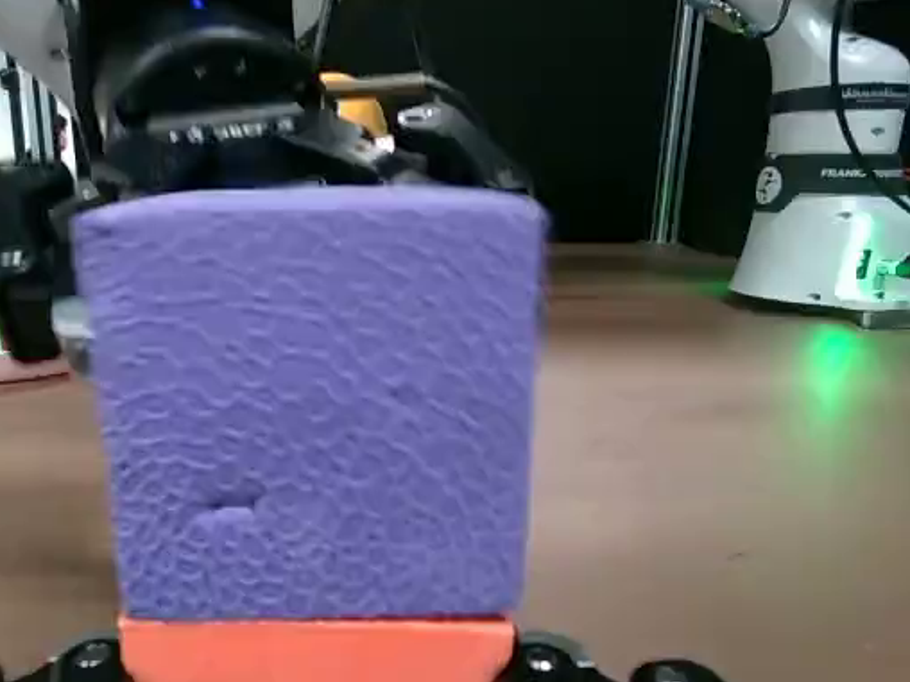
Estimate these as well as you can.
Query: If this photo were flipped horizontally, which side would the purple block at pixel 316,353 be on, right or left?
Result: right
Query: With x increasing rightward, is the step dx from the purple block at pixel 316,353 to the image centre positive?
Result: yes
